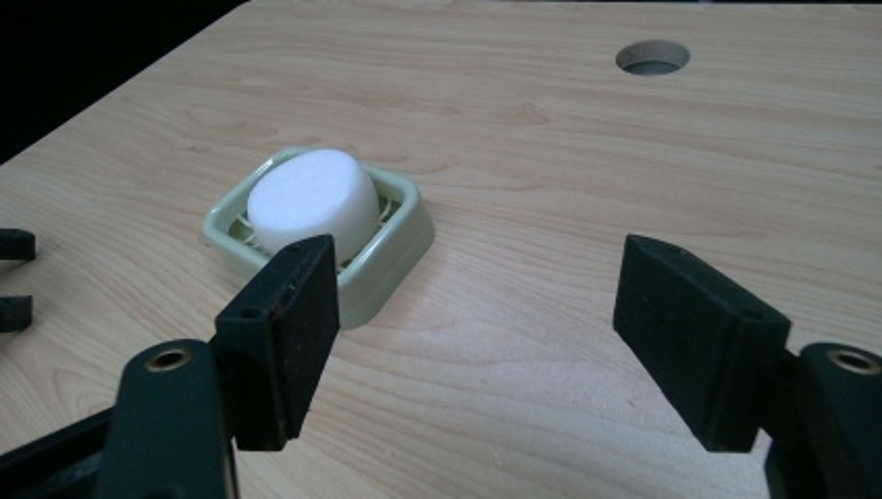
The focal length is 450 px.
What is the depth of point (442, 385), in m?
0.20
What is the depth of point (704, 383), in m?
0.08
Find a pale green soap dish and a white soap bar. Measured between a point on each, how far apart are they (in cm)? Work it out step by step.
Pale green soap dish: pixel (371, 275), depth ≈ 22.3 cm
White soap bar: pixel (313, 196), depth ≈ 22.6 cm
Difference in the image plane ≈ 4.9 cm
Depth difference = 22.6 − 22.3 = 0.3 cm
Distance = √(difference in the image plane² + depth difference²) = √(4.9² + 0.3²) = 4.9 cm
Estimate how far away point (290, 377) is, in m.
0.07
